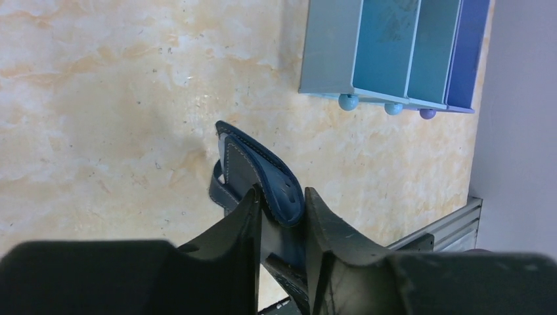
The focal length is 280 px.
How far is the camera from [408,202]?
448 millimetres

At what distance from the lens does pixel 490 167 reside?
58.6cm

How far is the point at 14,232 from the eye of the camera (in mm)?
178

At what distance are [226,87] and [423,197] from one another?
38.5 centimetres

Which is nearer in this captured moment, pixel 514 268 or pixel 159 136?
pixel 514 268

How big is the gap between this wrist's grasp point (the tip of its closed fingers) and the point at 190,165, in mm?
116

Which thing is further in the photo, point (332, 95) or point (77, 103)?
point (332, 95)

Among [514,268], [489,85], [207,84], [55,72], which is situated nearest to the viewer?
[514,268]

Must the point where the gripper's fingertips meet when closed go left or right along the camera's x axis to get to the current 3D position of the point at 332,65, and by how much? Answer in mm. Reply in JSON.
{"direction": "right", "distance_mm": 43}

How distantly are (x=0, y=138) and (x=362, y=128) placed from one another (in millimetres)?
326

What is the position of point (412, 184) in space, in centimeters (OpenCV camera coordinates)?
(20.2, 4.3, 44.3)

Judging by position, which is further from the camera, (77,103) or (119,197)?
(119,197)

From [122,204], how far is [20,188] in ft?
0.193

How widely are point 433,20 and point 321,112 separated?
0.162 metres

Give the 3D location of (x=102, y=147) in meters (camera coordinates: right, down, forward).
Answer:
(-0.126, -0.007, 0.197)

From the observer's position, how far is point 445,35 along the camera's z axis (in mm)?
304

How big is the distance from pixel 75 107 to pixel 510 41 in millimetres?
686

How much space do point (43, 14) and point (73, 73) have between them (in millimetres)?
35

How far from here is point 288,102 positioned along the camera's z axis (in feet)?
0.921

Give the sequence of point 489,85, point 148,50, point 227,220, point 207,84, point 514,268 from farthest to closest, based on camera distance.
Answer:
point 489,85, point 207,84, point 148,50, point 227,220, point 514,268

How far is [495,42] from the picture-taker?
1.788 feet

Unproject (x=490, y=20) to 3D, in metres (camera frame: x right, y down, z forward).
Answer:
(0.368, -0.245, 0.499)

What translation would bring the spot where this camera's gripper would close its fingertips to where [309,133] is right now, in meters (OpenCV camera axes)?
(0.028, -0.045, 0.154)

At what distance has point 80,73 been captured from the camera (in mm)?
182

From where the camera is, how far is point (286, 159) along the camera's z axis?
0.956 ft

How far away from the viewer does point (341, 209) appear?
35.7 cm

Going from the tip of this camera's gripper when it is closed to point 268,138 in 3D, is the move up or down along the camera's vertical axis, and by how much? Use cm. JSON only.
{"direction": "up", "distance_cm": 3.8}
